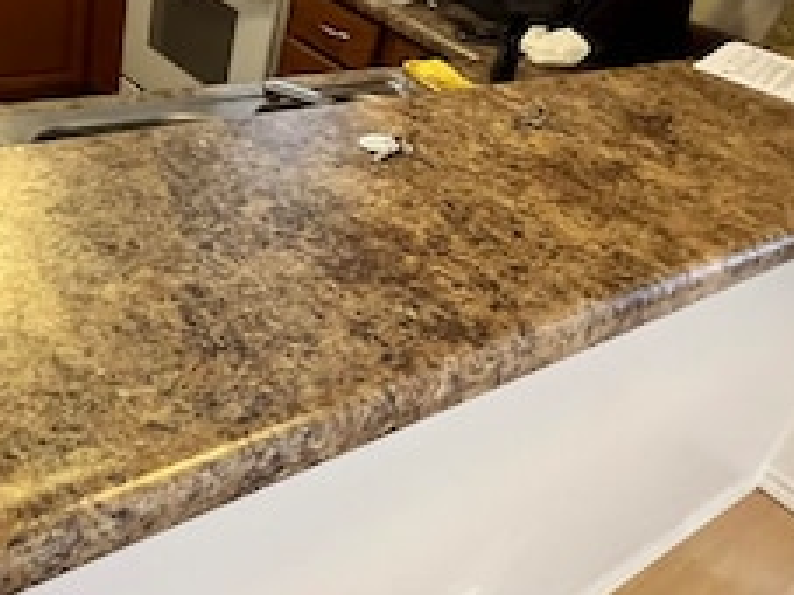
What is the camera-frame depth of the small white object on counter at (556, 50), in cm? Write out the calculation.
Edge pixels: (519, 46), (592, 49)
Real size parallel to the image plane: about 13.6 cm
Size in the image = sqrt((592 - 519)^2 + (49 - 46)^2) = 73 px
Focal length: about 910 px
Depth = focal length * real size / size in the image = 910 * 13.6 / 73 = 169.5 cm
